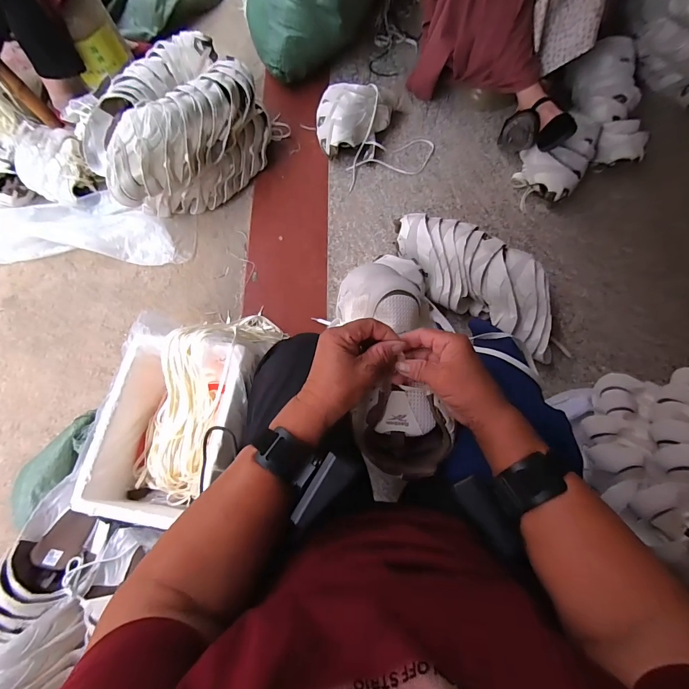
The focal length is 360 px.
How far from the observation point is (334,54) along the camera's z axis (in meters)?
1.127

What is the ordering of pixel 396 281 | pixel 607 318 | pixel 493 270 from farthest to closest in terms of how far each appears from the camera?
pixel 607 318
pixel 493 270
pixel 396 281

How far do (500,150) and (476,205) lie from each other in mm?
232

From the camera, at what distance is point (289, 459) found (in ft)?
1.064

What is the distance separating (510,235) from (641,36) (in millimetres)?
835

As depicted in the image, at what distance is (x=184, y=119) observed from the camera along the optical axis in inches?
32.74

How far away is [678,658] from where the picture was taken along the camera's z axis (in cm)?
21.9

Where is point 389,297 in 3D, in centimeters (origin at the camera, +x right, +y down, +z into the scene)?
(5.3, -5.6, 43.1)

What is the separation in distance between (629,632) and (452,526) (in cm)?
13.2

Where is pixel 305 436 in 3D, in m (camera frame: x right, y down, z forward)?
(-0.035, 0.082, 0.326)

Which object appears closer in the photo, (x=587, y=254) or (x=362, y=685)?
(x=362, y=685)

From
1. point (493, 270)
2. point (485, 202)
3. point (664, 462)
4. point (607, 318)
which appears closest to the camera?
point (664, 462)

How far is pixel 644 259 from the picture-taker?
1001 mm

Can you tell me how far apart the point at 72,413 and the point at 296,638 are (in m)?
0.940

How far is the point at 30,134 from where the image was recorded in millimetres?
1008

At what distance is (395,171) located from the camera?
3.561 feet

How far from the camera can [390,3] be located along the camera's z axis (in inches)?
47.81

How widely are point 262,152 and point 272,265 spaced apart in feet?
1.146

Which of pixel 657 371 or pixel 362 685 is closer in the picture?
pixel 362 685

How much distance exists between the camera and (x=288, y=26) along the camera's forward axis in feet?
3.297

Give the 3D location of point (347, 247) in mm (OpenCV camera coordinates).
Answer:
(7, -263, 991)

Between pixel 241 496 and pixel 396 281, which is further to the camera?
pixel 396 281

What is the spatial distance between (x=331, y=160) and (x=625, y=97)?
0.882 m
